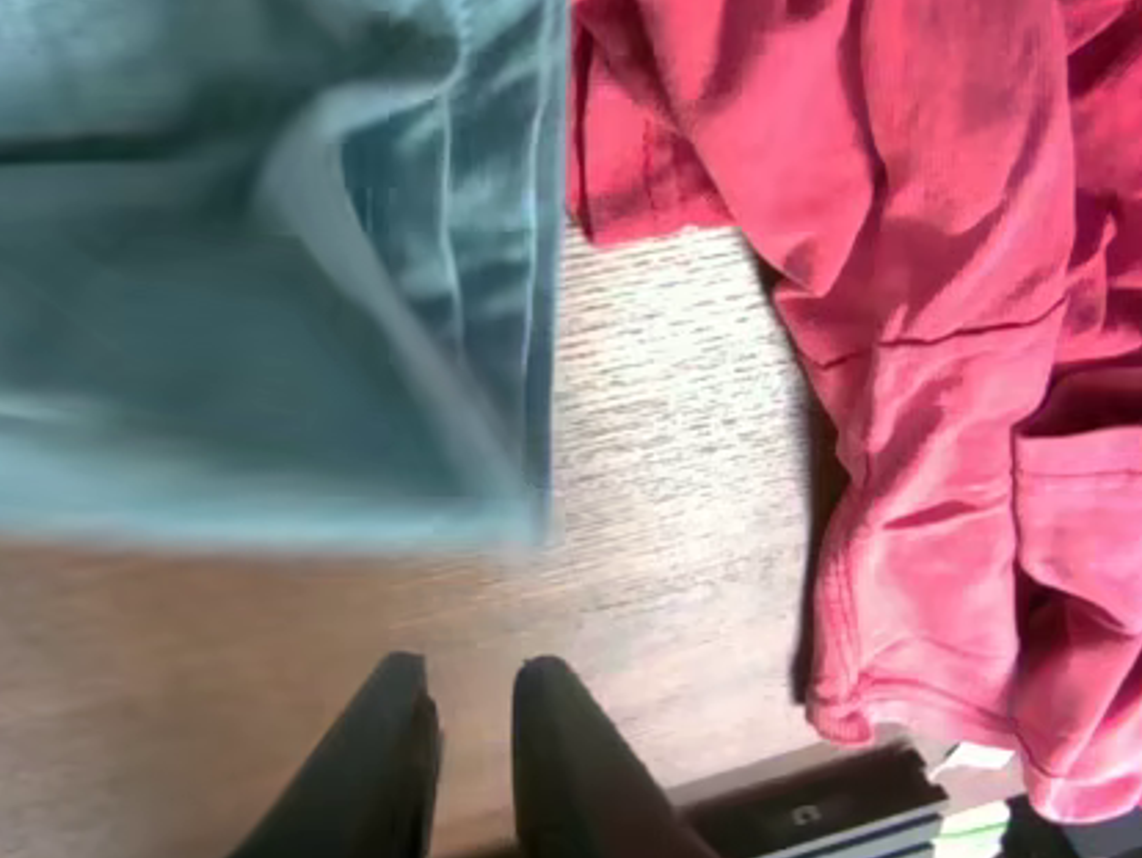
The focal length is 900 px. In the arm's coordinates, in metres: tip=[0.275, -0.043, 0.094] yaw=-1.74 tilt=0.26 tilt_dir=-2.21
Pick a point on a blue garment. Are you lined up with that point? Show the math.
Blue garment: pixel (81, 150)
Going straight down, the gripper lands at: (364, 320)
Gap right in the image ~ -0.046 m
Gap up in the image ~ 0.033 m
Image right, in the arm's axes = (cos(yaw), sin(yaw)) = (cos(-1.74), sin(-1.74)) = (-0.168, -0.986)
Image up, in the arm's axes = (-sin(yaw), cos(yaw)) = (0.986, -0.168)
Move = gap right * image right + gap up * image up = -0.046 * (-0.168, -0.986) + 0.033 * (0.986, -0.168) = (0.040, 0.040) m
Goal = tip + move = (0.275, -0.043) + (0.040, 0.040) = (0.315, -0.003) m
Length of the move = sqrt(0.040**2 + 0.040**2) = 0.057 m
Lined up (within 0.02 m)? 0.057 >= 0.02, so no
